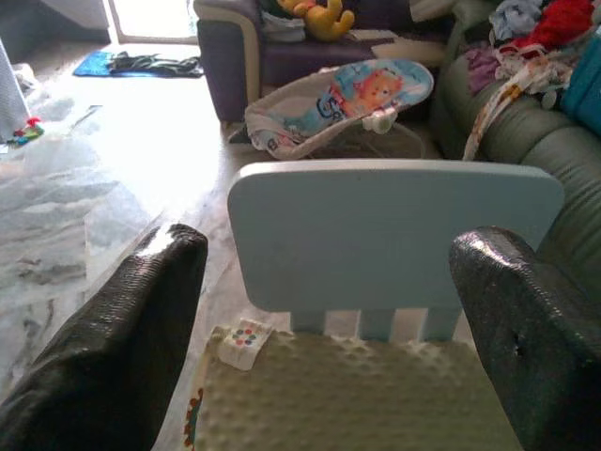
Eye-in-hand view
> Calculate the distance from the spot at (21, 158) to the spot at (485, 119). Answer in millimetres. Reply in plain English.
roughly 1615 millimetres
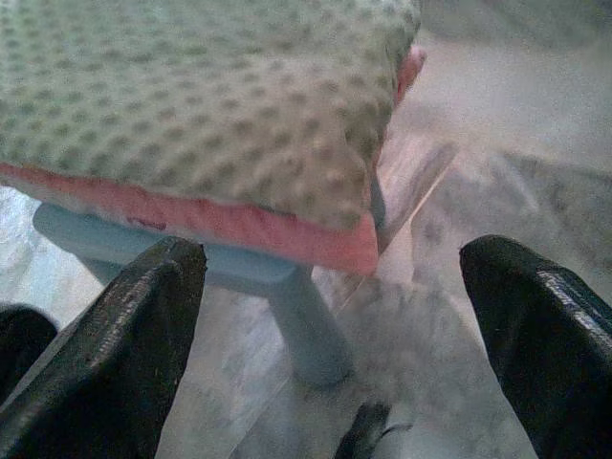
> Calculate the distance from the spot at (475, 426) to the spot at (19, 168). Answer in millimetres. Reply in plain English.
roughly 553 millimetres
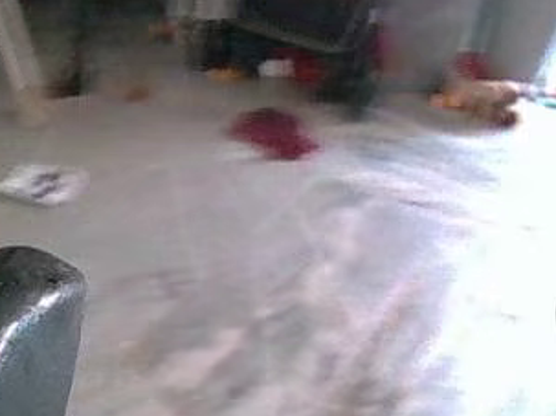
> Calculate the distance from the spot at (180, 385) to the spot at (46, 211). Answer in millimetres. Reply in plain English.
roughly 501 millimetres
